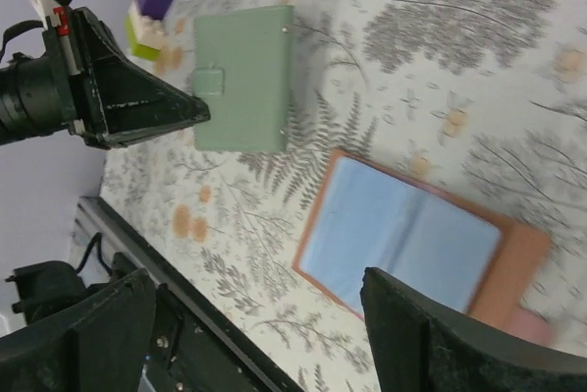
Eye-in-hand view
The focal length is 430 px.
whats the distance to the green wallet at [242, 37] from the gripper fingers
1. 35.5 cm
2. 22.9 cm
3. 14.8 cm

2.

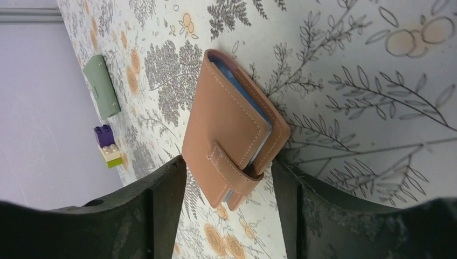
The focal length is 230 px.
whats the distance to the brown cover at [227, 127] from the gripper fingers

2.2 cm.

